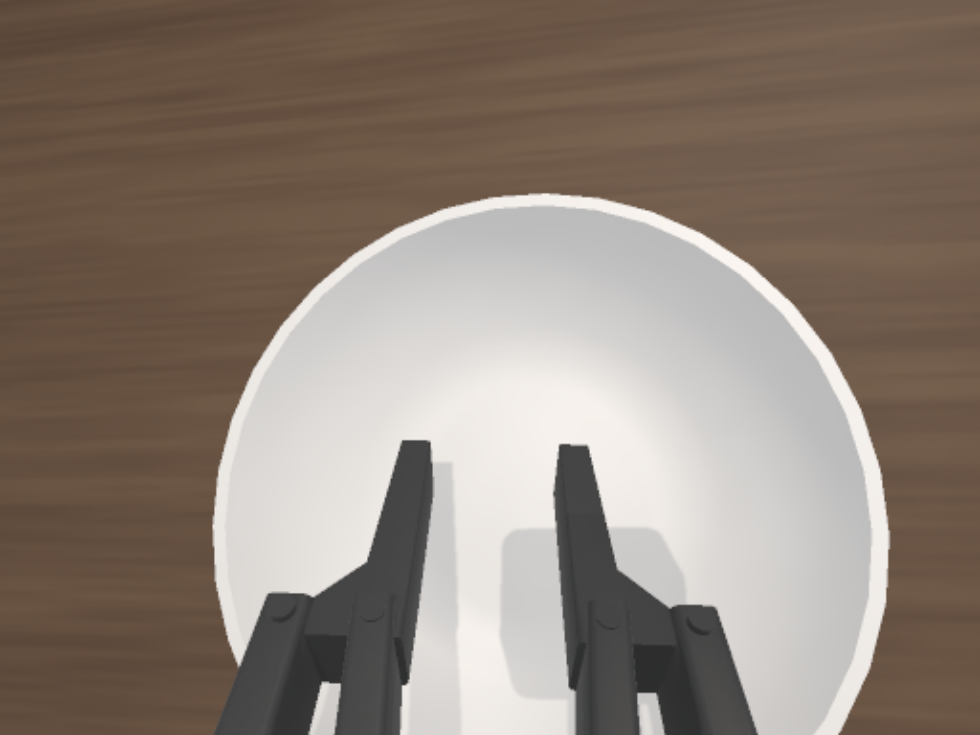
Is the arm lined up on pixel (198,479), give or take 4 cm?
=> No.
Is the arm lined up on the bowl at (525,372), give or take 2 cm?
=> Yes.
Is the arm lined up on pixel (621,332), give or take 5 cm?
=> Yes.
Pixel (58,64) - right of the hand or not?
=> No.
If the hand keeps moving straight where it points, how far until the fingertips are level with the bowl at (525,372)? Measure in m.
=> 0.033
